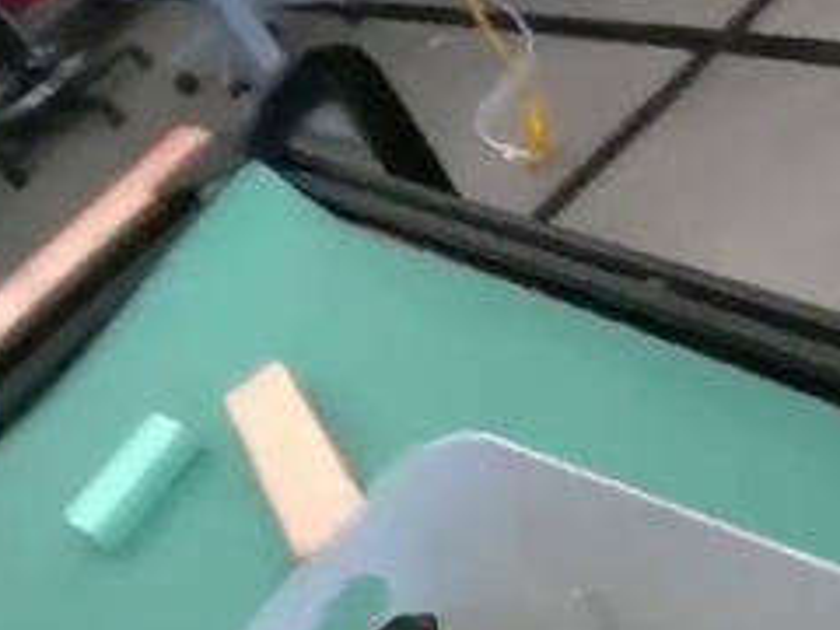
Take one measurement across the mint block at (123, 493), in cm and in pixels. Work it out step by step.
True span ≈ 6.1 cm
Edges: (84, 538), (183, 425)
Apparent span = sqrt((183 - 84)^2 + (538 - 425)^2) = 150 px
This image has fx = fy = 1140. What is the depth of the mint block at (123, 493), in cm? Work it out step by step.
Depth = focal length * true span / apparent span = 1140 * 6.1 / 150 = 46.4 cm
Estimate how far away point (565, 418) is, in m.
0.39
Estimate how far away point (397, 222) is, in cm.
51.1
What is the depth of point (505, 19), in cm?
269.1
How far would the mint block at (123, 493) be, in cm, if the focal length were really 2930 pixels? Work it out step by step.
Depth = focal length * true span / apparent span = 2930 * 6.1 / 150 = 119.2 cm
